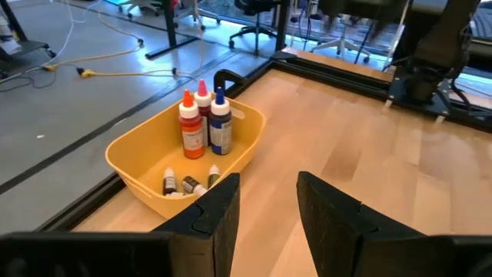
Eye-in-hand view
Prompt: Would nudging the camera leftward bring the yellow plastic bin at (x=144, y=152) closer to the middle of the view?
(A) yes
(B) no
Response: (A)

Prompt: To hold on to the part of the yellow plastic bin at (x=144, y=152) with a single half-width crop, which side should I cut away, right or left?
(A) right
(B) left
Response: (A)

